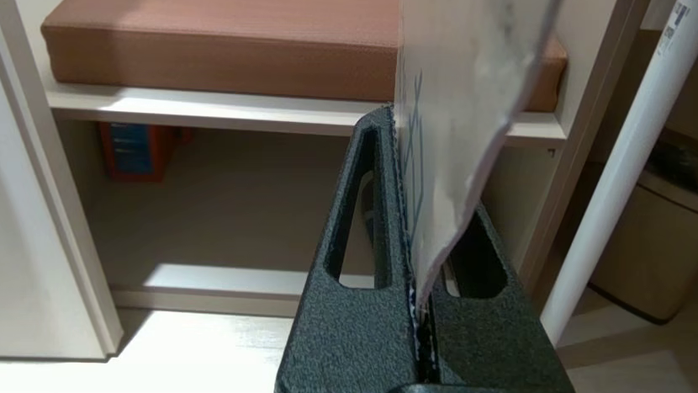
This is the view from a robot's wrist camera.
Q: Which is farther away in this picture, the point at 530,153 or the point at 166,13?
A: The point at 530,153.
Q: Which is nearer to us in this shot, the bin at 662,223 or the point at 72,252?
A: The point at 72,252.
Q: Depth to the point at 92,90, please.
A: 0.714 m.
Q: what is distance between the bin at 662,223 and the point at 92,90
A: 0.896 m.
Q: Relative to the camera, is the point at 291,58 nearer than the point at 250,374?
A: Yes.
